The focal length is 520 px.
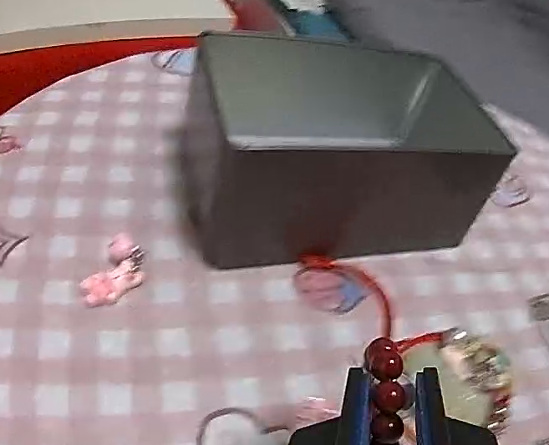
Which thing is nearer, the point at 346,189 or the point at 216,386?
the point at 216,386

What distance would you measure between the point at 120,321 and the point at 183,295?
3.0 cm

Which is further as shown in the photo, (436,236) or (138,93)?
(138,93)

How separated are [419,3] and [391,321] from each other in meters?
1.12

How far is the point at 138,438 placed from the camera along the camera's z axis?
167 mm

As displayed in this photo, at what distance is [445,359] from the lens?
21.0 centimetres

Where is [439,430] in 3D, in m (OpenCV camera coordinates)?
(0.029, 0.038, 0.085)

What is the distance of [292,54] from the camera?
0.26m

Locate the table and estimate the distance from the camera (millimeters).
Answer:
(54, 342), 186 millimeters

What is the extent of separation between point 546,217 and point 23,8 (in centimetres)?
118.3

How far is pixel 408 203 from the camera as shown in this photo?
0.754 feet

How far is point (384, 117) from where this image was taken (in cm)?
31.1

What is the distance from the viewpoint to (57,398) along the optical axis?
0.560 ft

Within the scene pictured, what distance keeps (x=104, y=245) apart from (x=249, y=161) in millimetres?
83

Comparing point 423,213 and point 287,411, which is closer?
point 287,411

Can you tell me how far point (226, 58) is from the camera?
0.26 meters

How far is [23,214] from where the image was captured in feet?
0.74

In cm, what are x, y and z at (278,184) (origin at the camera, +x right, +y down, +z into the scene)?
(0.1, -1.5, 20.1)
